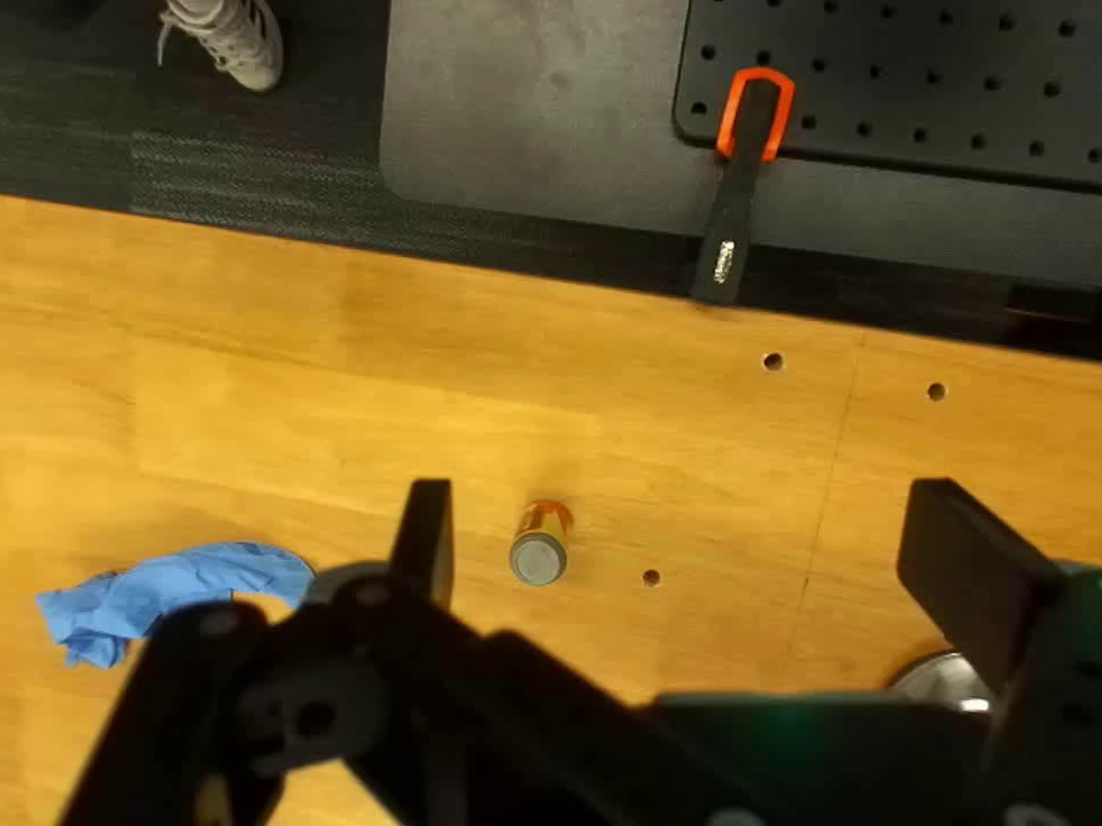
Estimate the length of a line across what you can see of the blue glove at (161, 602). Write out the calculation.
True span ≈ 14.7 cm
Edge pixels: (52, 637), (300, 559)
Span in the image = √((300 - 52)² + (637 - 559)²) = 260 px
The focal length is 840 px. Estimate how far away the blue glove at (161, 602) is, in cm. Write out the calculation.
Distance = focal length × true span / span in the image = 840 × 14.7 / 260 = 47.5 cm
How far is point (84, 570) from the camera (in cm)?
52.2
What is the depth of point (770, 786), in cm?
7.8
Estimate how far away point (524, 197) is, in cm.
45.4
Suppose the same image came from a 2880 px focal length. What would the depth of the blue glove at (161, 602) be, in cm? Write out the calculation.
Distance = focal length × true span / span in the image = 2880 × 14.7 / 260 = 162.8 cm
